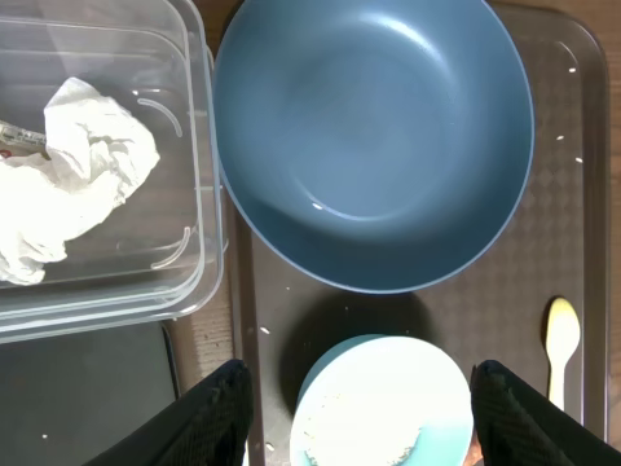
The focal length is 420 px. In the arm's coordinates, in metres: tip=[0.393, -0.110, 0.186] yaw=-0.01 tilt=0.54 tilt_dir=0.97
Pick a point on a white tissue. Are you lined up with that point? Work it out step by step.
White tissue: at (25, 202)
Going straight down, the gripper lands at: (265, 279)
Gap right in the picture ~ -0.111 m
Gap up in the picture ~ 0.044 m
Picture right, in the arm's axes = (cos(yaw), sin(yaw)) = (cos(-0.01), sin(-0.01)) = (1.000, -0.010)
Picture up, in the arm's axes = (-sin(yaw), cos(yaw)) = (0.010, 1.000)
Move = gap right * picture right + gap up * picture up = -0.111 * (1.000, -0.010) + 0.044 * (0.010, 1.000) = (-0.111, 0.045) m
New position = tip + move = (0.393, -0.110) + (-0.111, 0.045) = (0.282, -0.065) m
Distance to move = sqrt((-0.111)**2 + 0.045**2) = 0.120 m
Lined up (within 0.02 m)? 0.120 >= 0.02, so no
